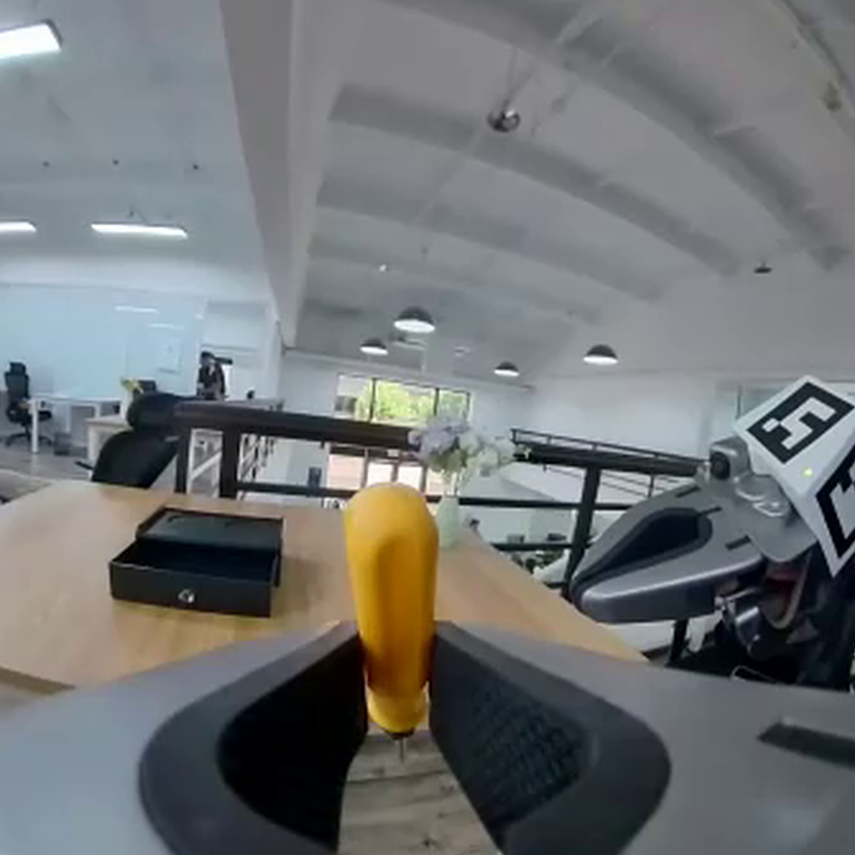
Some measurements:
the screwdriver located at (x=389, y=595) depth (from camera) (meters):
0.093
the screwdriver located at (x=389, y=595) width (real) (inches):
0.8
